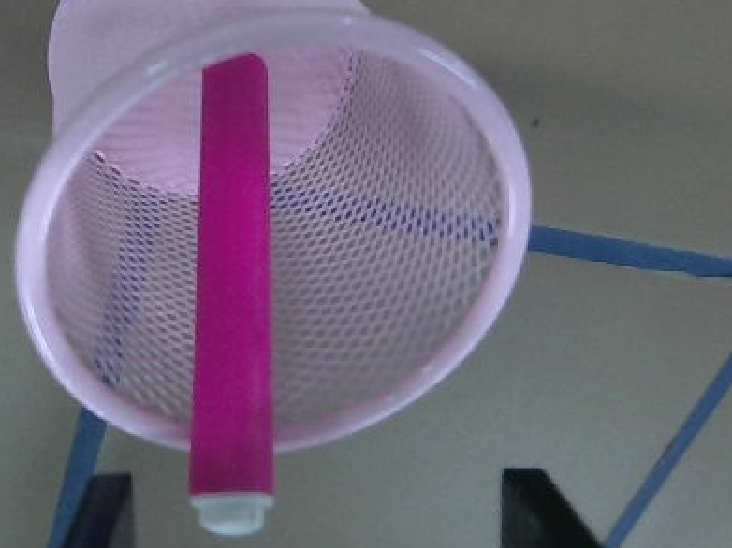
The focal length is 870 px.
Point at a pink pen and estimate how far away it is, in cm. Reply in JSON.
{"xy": [231, 309], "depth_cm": 16.8}
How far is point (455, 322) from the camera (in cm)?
17.1
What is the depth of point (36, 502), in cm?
30.6
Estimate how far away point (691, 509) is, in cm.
38.3
